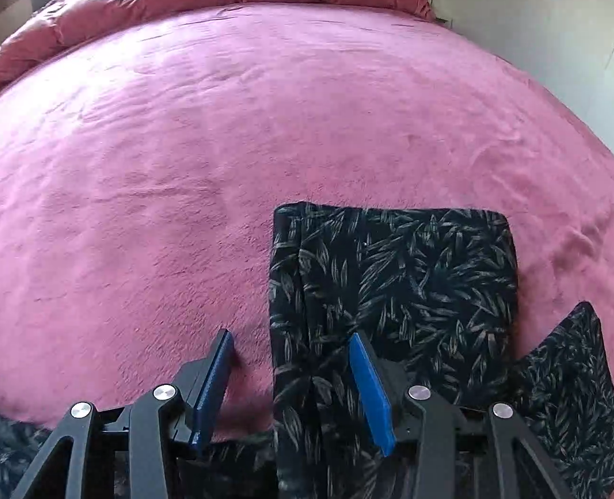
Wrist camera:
Of the pants at [411, 281] and the point at [412, 393], the more remote from the camera is the pants at [411, 281].
Of the point at [445, 163] and the point at [450, 53], the more remote from the camera is the point at [450, 53].
Of the point at [453, 148] and the point at [385, 219], the more remote from the camera is the point at [453, 148].
Of the point at [363, 44] and the point at [496, 132], the more remote from the camera is the point at [363, 44].
